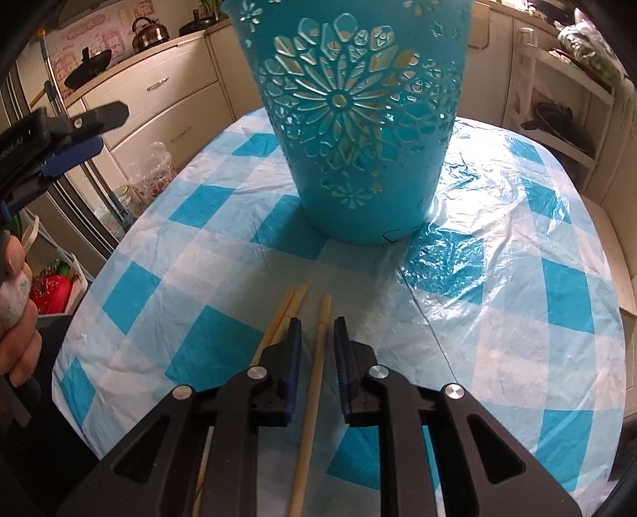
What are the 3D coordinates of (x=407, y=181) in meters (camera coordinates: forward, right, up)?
(0.117, 0.046, 0.045)

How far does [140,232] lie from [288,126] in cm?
20.6

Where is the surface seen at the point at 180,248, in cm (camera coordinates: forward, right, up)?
(18.5, -11.8, 1.6)

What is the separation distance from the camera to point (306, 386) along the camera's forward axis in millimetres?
114

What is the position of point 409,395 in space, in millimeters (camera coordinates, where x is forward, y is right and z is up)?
(65, 28, -40)

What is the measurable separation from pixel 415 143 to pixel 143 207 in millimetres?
1072

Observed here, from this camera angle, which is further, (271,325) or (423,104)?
(271,325)

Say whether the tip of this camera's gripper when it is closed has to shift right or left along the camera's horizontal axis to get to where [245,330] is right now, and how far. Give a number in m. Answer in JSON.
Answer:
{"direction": "left", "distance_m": 0.045}

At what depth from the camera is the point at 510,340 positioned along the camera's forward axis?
106mm

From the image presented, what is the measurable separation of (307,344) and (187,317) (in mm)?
84

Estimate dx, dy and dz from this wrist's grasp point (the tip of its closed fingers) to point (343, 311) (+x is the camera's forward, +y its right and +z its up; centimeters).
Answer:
(0.8, 1.3, 1.2)

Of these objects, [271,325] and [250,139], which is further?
[250,139]

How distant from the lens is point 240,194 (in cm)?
21.6

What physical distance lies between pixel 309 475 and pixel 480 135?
381 mm

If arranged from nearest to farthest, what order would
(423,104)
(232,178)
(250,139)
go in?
(423,104)
(232,178)
(250,139)

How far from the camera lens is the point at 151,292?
16.3 cm

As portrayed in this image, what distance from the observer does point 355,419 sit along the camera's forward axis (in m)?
0.064

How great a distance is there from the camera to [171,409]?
0.053m

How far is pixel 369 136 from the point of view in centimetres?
9.3

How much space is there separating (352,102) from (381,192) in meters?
0.053

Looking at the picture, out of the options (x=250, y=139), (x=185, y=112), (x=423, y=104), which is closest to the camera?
(x=423, y=104)

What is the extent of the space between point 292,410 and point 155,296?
0.153 meters

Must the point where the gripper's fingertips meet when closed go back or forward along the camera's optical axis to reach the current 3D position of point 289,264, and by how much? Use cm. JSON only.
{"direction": "forward", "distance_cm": 3.2}

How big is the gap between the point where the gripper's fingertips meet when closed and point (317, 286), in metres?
0.031

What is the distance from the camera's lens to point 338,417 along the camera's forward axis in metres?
0.102

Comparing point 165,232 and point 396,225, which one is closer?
point 396,225

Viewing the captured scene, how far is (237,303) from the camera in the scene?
0.487 ft
